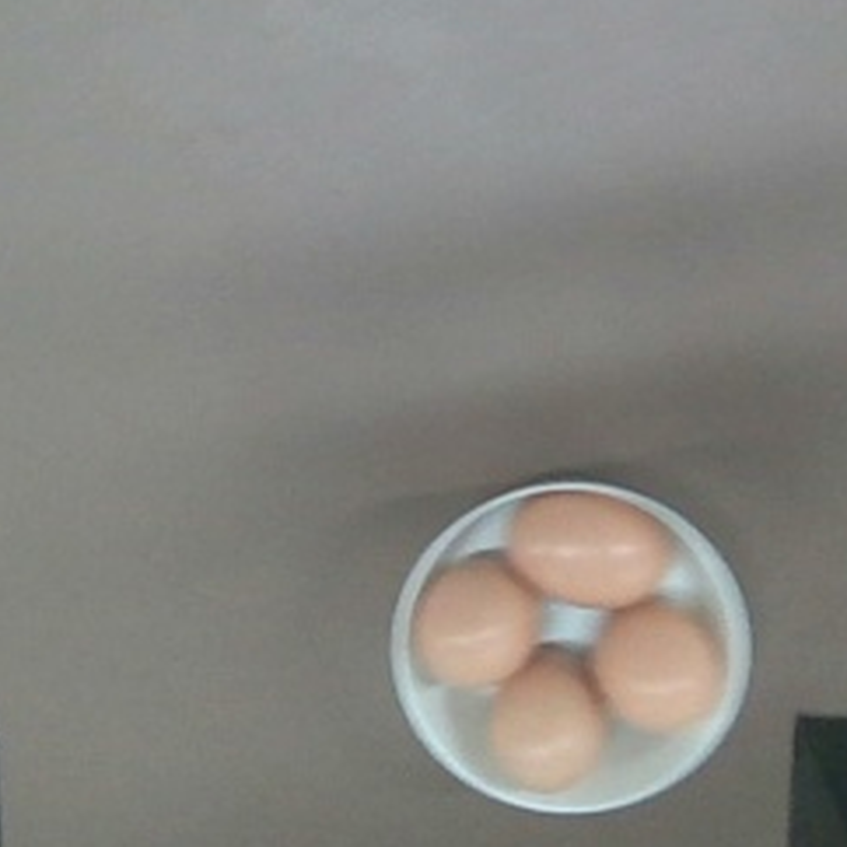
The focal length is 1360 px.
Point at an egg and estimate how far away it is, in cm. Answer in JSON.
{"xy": [593, 551], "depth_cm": 46.3}
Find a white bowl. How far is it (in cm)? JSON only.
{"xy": [638, 768], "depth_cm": 47.9}
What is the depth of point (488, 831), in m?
0.524
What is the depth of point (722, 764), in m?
0.517
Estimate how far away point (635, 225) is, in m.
0.493
